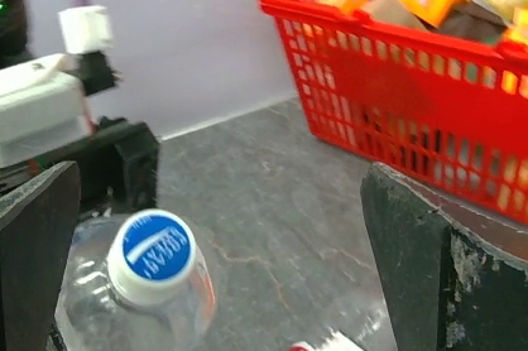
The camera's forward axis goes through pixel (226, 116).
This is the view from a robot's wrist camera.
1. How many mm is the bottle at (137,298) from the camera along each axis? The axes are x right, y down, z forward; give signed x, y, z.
(-32, 66, 179)
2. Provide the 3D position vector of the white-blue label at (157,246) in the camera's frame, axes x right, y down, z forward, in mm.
(-25, 47, 180)
